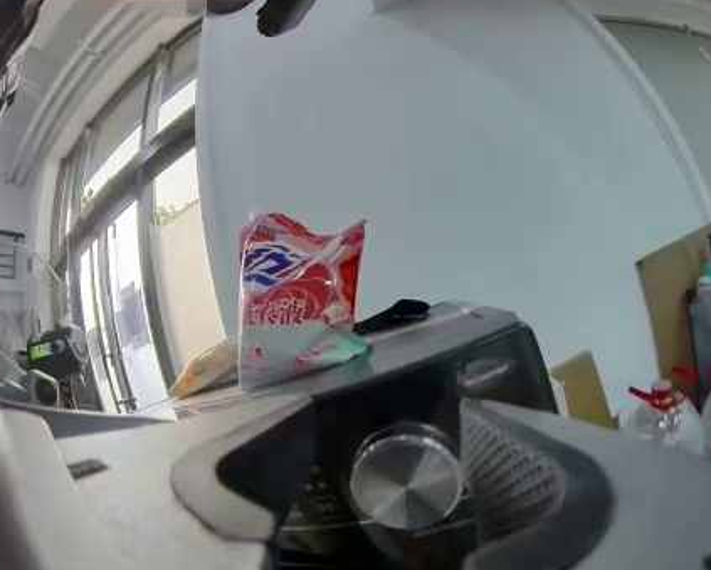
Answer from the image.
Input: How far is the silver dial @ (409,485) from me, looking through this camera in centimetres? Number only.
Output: 12.2
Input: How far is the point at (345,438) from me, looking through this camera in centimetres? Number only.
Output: 14.9
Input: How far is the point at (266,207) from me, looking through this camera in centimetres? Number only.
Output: 104.9
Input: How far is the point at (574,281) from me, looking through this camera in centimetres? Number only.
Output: 72.0
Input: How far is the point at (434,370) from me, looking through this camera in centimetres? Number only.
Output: 14.6
